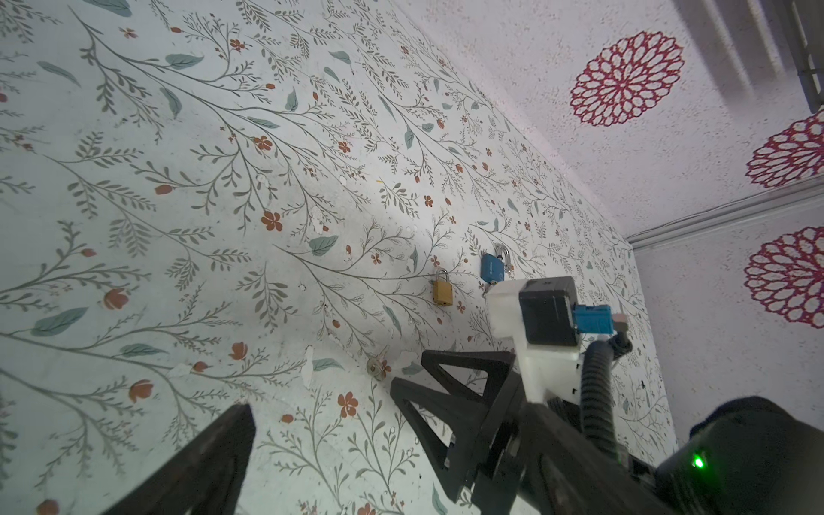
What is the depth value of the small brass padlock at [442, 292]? 13.3 inches
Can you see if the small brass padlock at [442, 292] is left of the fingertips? No
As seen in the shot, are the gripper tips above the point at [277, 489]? Yes
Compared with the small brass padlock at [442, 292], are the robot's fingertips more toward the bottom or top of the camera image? Bottom
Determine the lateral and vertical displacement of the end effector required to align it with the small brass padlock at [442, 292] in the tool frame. 2.6 inches right; 3.9 inches down
